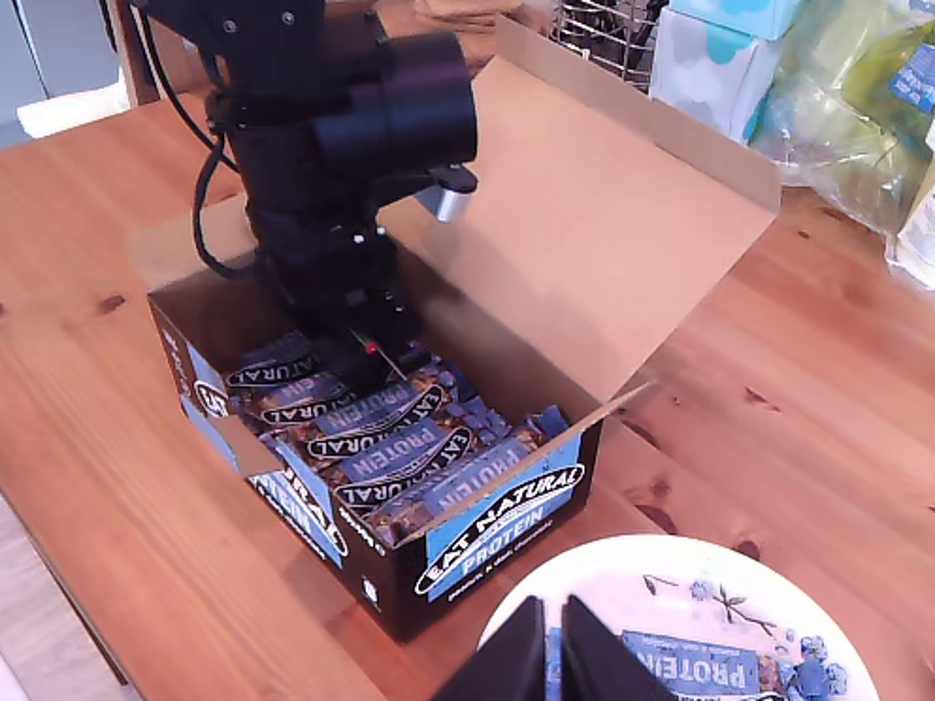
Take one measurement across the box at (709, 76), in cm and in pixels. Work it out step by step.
Physical size: about 10.2 cm
Edge pixels: (654, 59), (764, 93)
Size in the image = sqrt((764 - 654)^2 + (93 - 59)^2) = 115 px
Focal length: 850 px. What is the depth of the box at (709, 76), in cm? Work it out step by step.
Depth = focal length * physical size / size in the image = 850 * 10.2 / 115 = 75.4 cm
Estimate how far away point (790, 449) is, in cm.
55.9
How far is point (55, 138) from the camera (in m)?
0.752
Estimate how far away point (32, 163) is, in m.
0.722
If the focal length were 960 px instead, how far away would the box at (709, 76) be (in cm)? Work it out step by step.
Depth = focal length * physical size / size in the image = 960 * 10.2 / 115 = 85.1 cm
